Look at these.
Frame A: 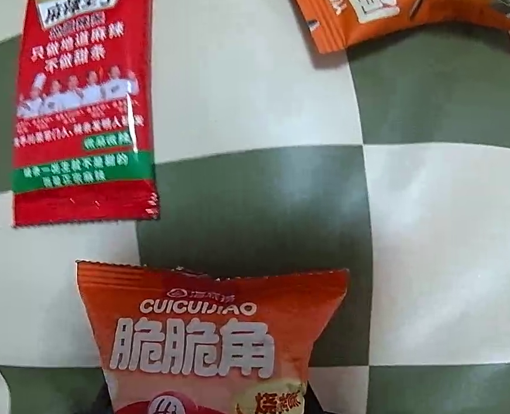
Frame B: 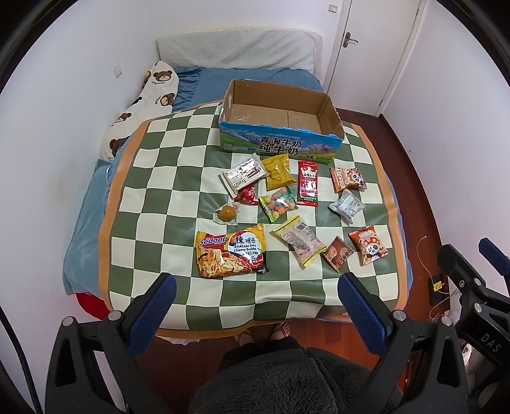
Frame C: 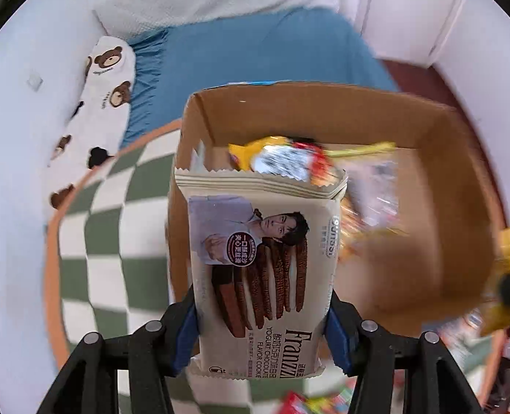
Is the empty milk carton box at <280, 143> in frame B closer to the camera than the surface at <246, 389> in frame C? nope
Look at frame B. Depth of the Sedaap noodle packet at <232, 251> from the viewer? 17 inches
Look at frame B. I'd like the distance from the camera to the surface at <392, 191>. 21 inches
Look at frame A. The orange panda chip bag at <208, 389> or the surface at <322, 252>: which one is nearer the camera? the orange panda chip bag at <208, 389>
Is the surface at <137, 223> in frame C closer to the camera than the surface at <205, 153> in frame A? nope
